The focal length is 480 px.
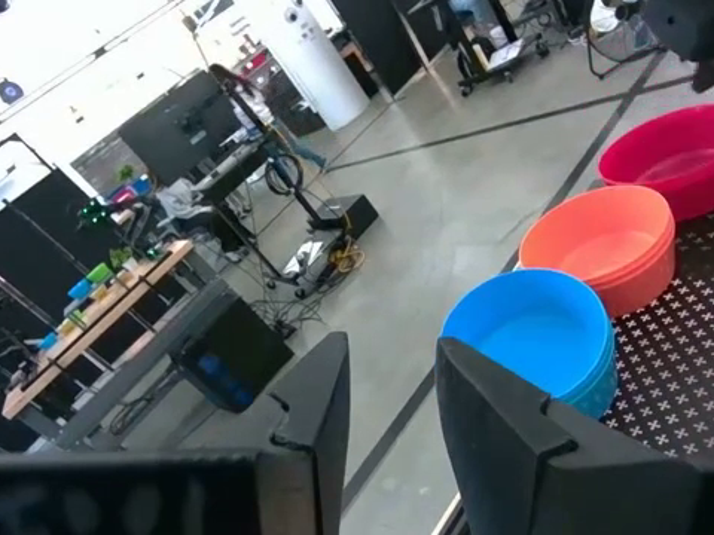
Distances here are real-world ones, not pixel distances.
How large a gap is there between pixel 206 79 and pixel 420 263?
1789 mm

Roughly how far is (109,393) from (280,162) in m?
1.797

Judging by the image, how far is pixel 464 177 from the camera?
126.09 inches

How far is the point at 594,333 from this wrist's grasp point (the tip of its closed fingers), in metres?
0.278

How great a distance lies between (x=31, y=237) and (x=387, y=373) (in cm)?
309.8

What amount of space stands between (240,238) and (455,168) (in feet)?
5.226

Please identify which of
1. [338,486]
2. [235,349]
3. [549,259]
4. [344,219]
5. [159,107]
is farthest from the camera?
[344,219]

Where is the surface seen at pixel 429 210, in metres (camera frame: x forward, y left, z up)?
(3.169, -0.471, 0.374)

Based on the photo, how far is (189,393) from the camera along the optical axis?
3189 millimetres

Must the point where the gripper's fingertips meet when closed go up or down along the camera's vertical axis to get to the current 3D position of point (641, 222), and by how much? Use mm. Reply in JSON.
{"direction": "up", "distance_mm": 58}

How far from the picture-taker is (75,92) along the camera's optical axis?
13.594ft

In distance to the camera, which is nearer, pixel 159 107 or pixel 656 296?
pixel 656 296

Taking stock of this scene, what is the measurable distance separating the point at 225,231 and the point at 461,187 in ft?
5.610

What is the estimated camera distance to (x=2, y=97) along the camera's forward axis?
12.717ft

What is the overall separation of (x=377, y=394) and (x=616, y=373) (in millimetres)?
1833

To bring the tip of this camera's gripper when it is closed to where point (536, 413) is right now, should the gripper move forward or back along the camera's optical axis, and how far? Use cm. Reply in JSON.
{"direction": "back", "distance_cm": 4.0}

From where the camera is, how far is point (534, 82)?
3.682m

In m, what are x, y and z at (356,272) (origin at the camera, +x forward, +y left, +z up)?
(3.132, 0.006, -0.034)

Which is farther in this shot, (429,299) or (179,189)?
(179,189)

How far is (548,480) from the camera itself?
0.058 m

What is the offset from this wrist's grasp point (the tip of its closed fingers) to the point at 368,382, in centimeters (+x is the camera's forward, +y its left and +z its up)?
(208.8, -4.1, -50.7)

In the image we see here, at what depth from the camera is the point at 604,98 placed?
2.837 metres

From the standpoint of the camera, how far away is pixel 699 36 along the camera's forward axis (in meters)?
0.304

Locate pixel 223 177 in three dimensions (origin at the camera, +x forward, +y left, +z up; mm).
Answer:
(3182, 881, 595)

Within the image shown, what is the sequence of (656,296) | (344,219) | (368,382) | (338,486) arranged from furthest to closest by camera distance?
(344,219), (368,382), (656,296), (338,486)

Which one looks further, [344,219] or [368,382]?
[344,219]

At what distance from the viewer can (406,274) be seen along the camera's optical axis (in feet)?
8.969
